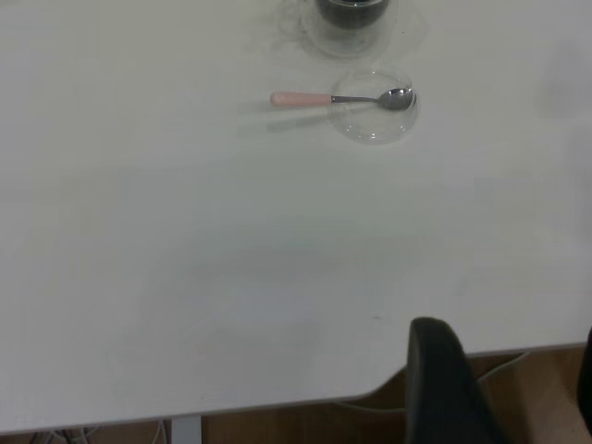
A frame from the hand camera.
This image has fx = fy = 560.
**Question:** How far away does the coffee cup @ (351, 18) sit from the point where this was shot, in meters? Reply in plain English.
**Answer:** The coffee cup @ (351, 18) lies at roughly 0.54 meters from the camera.

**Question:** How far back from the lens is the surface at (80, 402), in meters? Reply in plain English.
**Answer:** From the lens, the surface at (80, 402) is about 0.44 meters away.

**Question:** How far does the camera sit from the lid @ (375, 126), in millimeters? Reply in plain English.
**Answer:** The depth of the lid @ (375, 126) is 553 millimeters.

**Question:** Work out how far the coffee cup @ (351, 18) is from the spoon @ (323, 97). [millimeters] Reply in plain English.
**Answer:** The actual distance between the coffee cup @ (351, 18) and the spoon @ (323, 97) is close to 78 millimeters.

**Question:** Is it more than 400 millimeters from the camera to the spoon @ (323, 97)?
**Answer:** Yes.

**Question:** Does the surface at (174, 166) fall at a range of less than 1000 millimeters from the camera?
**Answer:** Yes.

